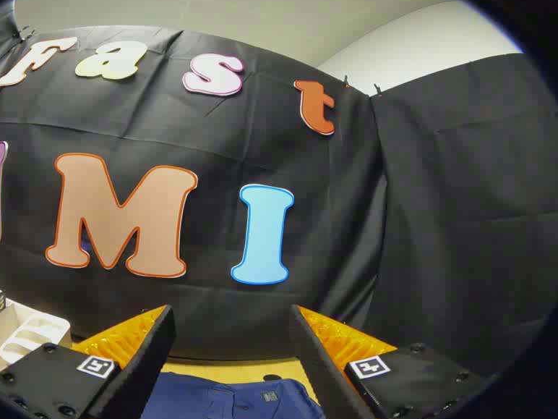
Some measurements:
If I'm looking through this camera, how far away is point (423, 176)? 0.860 metres, roughly.
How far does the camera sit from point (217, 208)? It's roughly 0.595 metres from the lens.
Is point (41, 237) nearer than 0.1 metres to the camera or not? No
